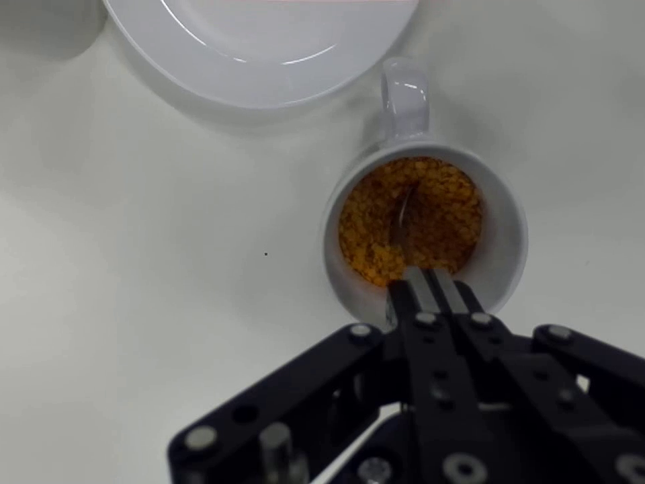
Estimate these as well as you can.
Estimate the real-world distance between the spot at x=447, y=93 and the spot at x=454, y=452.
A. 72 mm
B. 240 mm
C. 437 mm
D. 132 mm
B
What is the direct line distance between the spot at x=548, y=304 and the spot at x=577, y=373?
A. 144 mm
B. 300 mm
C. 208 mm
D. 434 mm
C
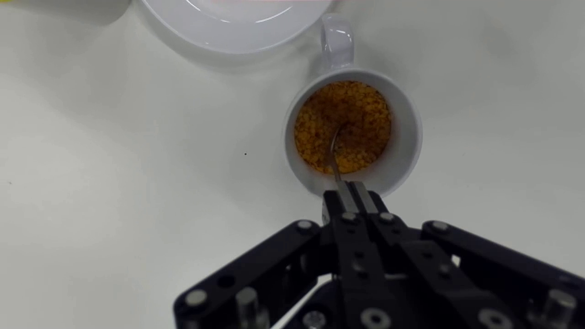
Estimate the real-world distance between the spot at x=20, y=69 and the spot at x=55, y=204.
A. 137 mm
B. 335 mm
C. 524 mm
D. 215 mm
A
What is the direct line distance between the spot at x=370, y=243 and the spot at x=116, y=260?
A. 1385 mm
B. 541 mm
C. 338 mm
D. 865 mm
C
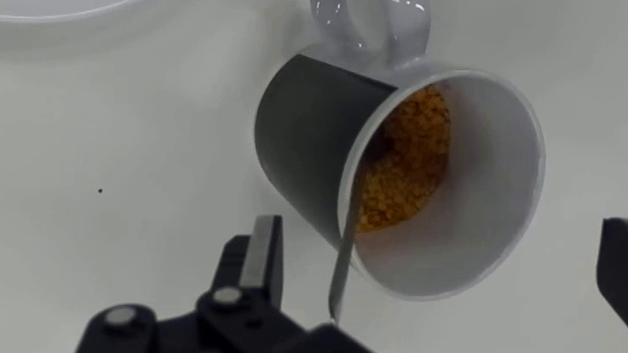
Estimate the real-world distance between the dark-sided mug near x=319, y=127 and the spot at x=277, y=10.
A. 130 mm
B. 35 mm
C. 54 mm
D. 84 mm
D
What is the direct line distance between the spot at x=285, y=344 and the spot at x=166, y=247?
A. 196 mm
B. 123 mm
A
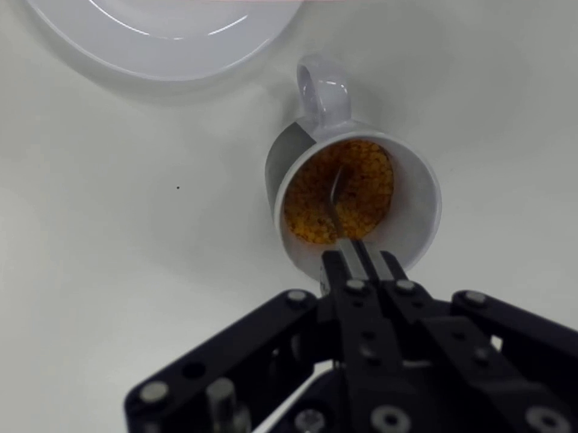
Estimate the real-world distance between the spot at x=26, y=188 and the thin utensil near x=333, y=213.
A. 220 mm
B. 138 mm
A
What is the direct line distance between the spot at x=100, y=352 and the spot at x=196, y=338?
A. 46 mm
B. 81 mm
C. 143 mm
B
